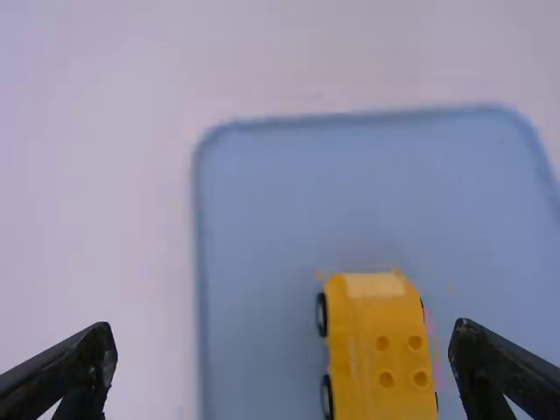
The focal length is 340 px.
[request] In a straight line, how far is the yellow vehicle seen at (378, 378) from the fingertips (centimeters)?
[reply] 9.0
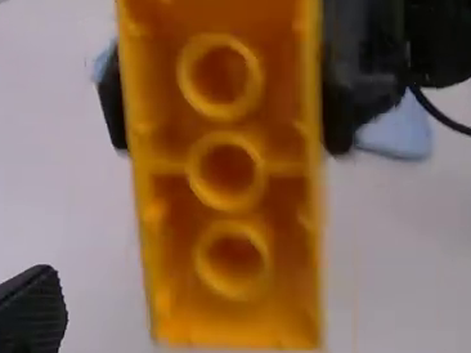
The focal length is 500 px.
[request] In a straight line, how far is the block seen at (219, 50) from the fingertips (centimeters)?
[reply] 4.8
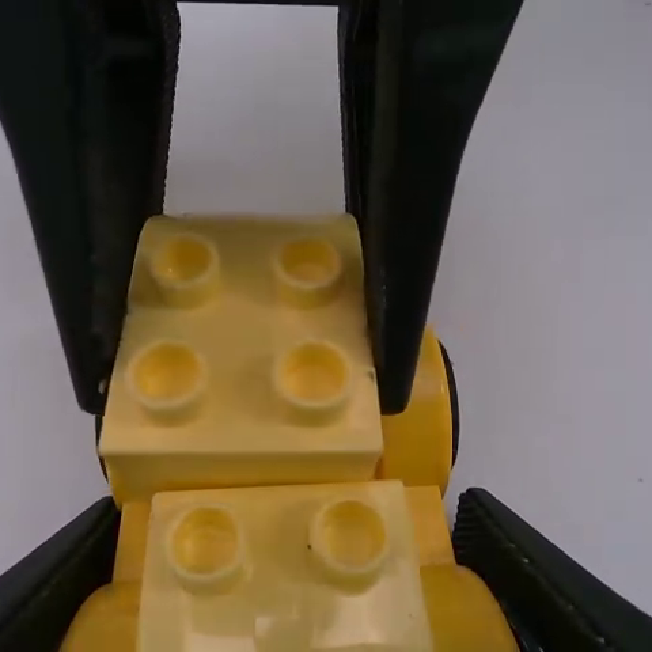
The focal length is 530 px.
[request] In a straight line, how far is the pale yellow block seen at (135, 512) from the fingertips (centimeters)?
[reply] 3.5
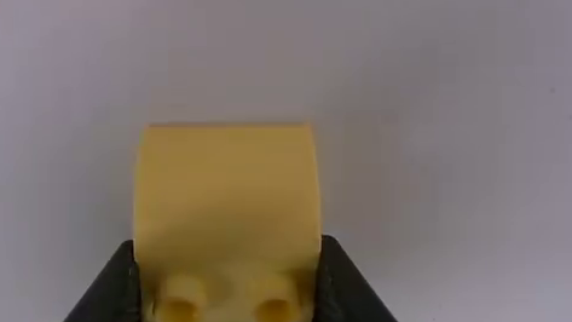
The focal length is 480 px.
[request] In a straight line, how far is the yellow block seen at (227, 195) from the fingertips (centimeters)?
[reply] 2.3
